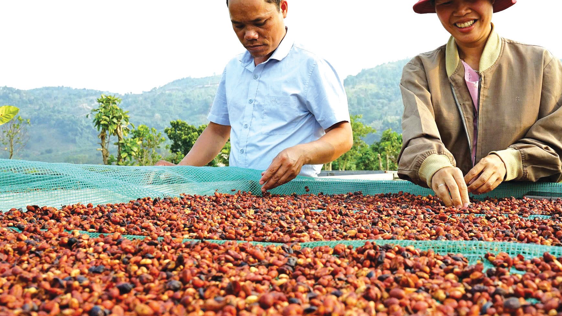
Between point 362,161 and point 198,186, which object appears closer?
point 198,186

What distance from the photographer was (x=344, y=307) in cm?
118

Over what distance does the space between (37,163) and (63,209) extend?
1.42 ft

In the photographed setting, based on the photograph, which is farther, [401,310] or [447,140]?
[447,140]

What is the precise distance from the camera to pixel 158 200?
2823 millimetres

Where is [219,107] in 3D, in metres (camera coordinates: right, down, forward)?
(-0.47, -0.39, 3.96)

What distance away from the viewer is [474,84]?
2784 mm

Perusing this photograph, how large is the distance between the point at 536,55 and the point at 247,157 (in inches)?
77.5

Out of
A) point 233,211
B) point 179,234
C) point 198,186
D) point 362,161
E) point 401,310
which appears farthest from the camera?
point 362,161

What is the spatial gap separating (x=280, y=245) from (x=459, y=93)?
1.65m

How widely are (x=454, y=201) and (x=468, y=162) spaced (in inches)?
26.6

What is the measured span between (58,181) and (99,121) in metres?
7.60

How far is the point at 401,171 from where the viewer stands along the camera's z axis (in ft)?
8.81

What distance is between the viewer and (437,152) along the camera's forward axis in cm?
250

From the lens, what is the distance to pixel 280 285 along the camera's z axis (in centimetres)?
133

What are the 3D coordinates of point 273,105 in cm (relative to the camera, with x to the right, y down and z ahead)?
(-5, -35, 338)

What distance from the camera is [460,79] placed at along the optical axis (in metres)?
2.80

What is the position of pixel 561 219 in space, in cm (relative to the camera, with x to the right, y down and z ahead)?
(119, 26, 205)

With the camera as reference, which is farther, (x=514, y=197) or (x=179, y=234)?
(x=514, y=197)

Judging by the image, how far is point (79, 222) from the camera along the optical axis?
7.19 feet

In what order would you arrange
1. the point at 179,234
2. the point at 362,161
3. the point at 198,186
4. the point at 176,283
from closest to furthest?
the point at 176,283, the point at 179,234, the point at 198,186, the point at 362,161

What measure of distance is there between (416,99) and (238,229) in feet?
4.42

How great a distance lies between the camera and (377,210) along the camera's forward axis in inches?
95.0
